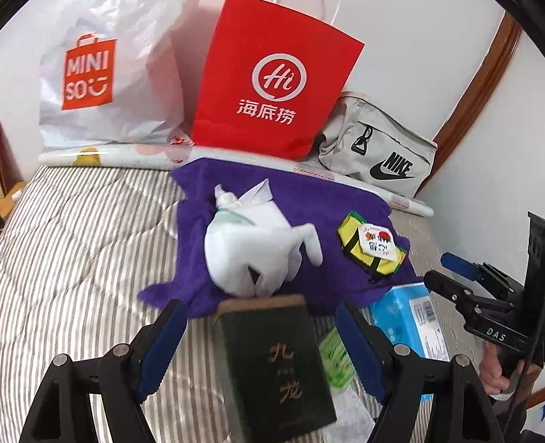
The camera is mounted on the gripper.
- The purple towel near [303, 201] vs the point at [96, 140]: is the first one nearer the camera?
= No
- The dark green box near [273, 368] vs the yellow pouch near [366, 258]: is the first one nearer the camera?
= Yes
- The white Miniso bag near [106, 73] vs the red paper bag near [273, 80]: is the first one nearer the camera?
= Yes
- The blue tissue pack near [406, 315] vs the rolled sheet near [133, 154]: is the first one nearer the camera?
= Yes
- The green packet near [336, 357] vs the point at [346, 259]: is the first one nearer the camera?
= Yes
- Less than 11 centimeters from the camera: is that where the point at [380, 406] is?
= No
